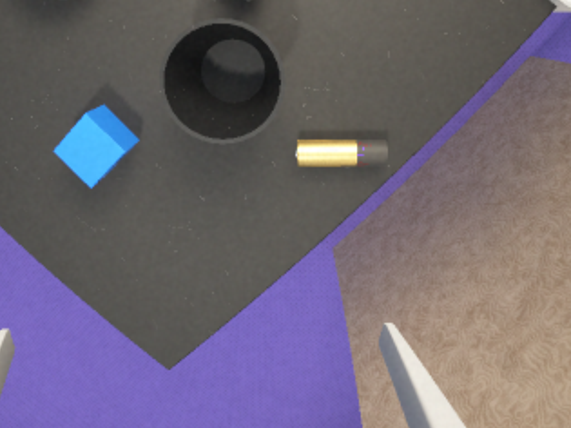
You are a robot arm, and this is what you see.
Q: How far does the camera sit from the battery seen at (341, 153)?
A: Roughly 0.381 metres
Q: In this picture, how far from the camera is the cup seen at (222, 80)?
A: Roughly 0.376 metres
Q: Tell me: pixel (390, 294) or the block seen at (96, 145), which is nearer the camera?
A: The block seen at (96, 145)
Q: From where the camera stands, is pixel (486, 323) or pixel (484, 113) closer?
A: Pixel (486, 323)
